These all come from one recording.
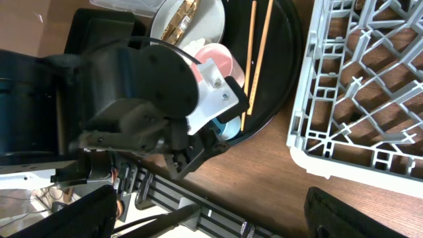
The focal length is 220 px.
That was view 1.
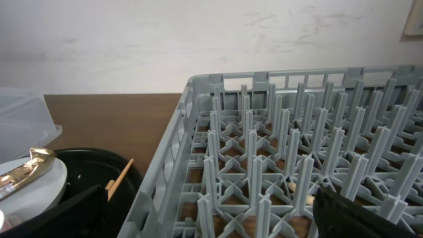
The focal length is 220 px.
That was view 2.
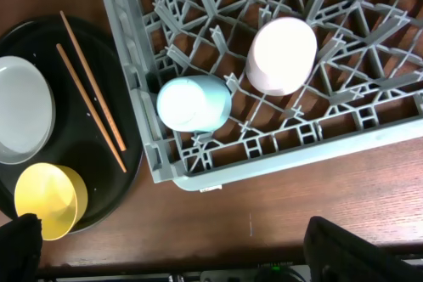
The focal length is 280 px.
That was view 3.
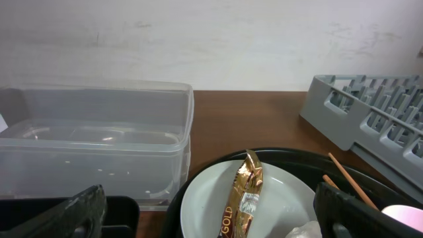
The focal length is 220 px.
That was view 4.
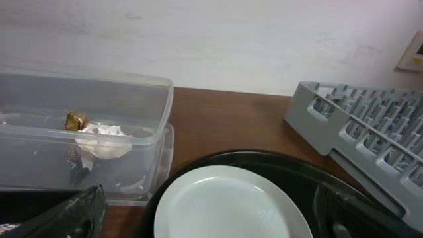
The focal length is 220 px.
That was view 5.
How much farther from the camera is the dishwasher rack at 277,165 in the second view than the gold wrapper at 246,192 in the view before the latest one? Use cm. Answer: 5.7 cm.
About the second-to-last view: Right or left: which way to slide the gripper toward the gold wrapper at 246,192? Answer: Right.
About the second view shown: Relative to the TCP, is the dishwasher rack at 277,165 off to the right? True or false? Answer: True.
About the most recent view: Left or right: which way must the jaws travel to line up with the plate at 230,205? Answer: Right.
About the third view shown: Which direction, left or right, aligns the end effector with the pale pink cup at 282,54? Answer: Right.
